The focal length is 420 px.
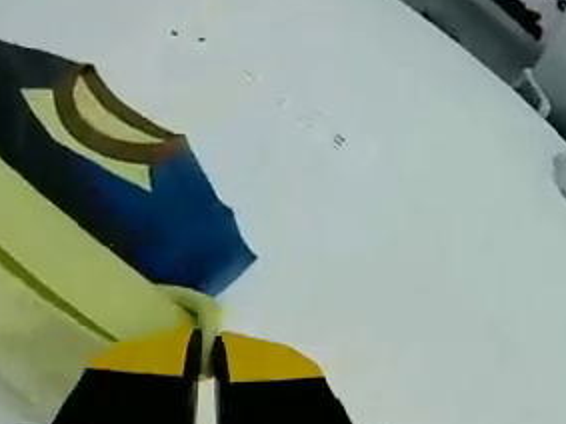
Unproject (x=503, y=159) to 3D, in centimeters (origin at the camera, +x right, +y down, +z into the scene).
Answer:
(26.9, -5.1, 46.0)

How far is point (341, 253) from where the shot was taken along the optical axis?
1.059 ft

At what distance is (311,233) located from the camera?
323 millimetres

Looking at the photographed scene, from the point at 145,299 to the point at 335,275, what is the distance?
0.202 metres

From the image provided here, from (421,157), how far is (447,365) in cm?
20.4

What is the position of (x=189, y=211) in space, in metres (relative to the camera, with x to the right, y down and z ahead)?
(-0.067, 0.000, 0.296)

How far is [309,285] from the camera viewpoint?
0.986ft

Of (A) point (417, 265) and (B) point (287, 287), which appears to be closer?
(B) point (287, 287)

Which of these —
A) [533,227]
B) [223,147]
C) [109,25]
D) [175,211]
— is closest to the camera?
[175,211]

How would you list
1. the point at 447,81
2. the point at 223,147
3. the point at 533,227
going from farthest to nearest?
the point at 447,81 → the point at 533,227 → the point at 223,147

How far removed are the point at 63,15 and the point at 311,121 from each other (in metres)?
0.277

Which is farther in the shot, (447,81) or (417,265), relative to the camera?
(447,81)

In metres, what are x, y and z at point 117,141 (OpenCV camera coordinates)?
(-0.127, -0.053, 0.304)

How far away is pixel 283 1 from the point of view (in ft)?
1.580

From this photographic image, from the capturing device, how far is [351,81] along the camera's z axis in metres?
0.435

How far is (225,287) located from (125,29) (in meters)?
0.276

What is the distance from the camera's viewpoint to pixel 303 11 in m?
0.482

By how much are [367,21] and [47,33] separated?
40.1 cm

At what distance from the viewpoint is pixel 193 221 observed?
0.293 meters

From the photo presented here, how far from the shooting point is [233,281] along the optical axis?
28.2cm

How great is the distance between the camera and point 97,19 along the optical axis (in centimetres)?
36.6

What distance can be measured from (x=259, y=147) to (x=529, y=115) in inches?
17.57
